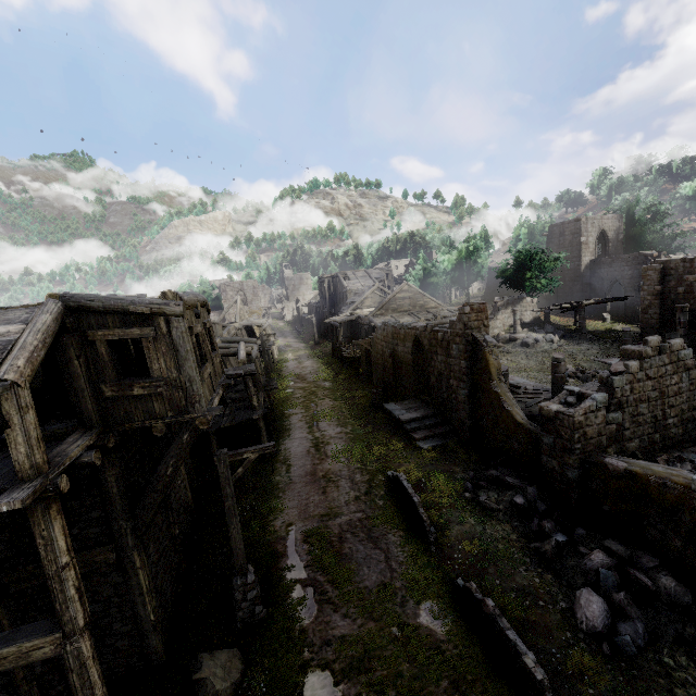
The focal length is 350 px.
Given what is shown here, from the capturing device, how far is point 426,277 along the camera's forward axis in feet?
156

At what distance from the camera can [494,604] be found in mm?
8398

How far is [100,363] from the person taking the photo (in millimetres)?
7793

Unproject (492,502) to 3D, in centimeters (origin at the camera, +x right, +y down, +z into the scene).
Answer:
(521, 560, 1258)

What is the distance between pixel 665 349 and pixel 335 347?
105 ft

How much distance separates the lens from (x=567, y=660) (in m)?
8.02

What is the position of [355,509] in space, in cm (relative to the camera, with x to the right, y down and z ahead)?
(27, 608, 1310)

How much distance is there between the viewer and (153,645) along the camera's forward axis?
855 centimetres

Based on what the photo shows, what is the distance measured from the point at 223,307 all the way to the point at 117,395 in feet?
179

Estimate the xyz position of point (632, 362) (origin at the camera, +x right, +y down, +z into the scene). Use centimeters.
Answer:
(965, 50, 1180)

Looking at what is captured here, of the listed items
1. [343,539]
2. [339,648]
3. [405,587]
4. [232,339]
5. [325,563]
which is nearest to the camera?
[339,648]

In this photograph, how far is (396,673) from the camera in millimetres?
7855

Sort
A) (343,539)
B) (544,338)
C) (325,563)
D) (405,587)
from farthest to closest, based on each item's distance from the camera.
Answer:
(544,338) → (343,539) → (325,563) → (405,587)

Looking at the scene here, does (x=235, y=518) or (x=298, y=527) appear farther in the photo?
(x=298, y=527)

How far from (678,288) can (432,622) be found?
93.5ft

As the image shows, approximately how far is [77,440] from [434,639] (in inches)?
364

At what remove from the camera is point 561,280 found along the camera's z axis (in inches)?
1560

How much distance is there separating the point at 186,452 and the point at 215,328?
17621 mm

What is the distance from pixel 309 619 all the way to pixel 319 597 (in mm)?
630

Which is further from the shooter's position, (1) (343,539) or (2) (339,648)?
(1) (343,539)

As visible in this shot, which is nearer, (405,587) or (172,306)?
(172,306)

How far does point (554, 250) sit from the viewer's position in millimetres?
40000

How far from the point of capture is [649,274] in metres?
25.7
